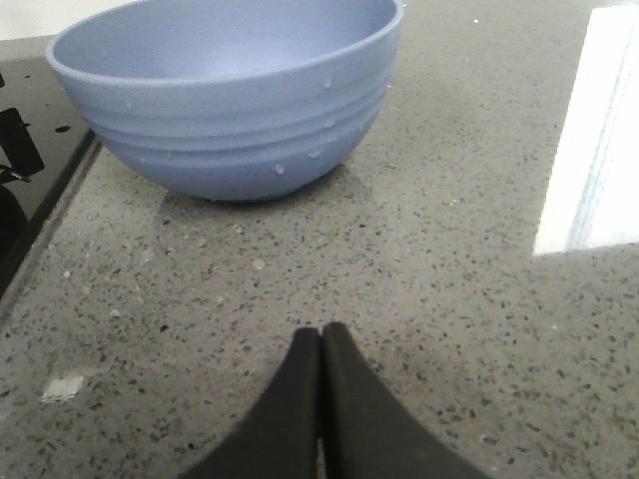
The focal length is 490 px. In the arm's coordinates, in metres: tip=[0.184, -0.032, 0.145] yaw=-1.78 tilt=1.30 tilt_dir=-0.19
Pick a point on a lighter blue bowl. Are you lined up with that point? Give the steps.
Lighter blue bowl: pixel (234, 100)
Spot straight below the gripper: (336, 436)
Offset right in the picture ≈ -0.025 m
Offset up in the picture ≈ 0.078 m
Picture right, in the arm's axes = (cos(yaw), sin(yaw)) = (cos(-1.78), sin(-1.78)) = (-0.208, -0.978)
Picture up, in the arm's axes = (-sin(yaw), cos(yaw)) = (0.978, -0.208)
Move = offset right × picture right + offset up × picture up = -0.025 × (-0.208, -0.978) + 0.078 × (0.978, -0.208) = (0.081, 0.008) m
Goal = tip + move = (0.184, -0.032) + (0.081, 0.008) = (0.265, -0.024) m
Distance to move = √(0.081² + 0.008²) = 0.081 m
Lined up (within 0.02 m)? 0.081 ≥ 0.02, so no
